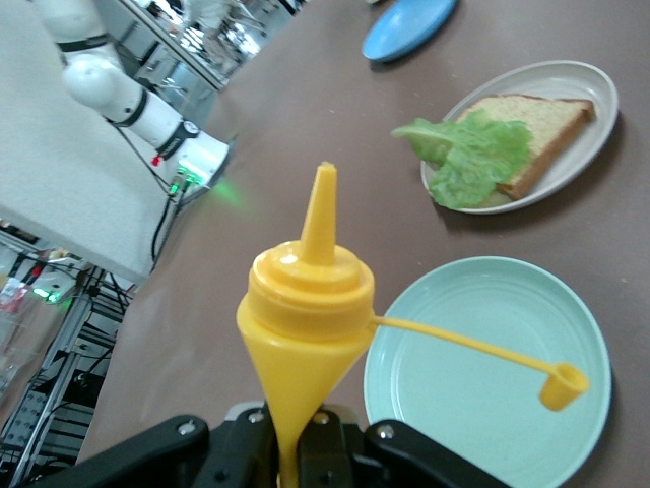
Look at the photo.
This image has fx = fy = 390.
By my estimate, the surface at [537, 165] is 37.7 cm from the camera.
By my estimate, the ruffled lettuce leaf @ [469, 153] is 41.0 cm from the camera.
By my estimate, the yellow squeeze bottle @ [306, 306] is 10.5 cm from the camera.
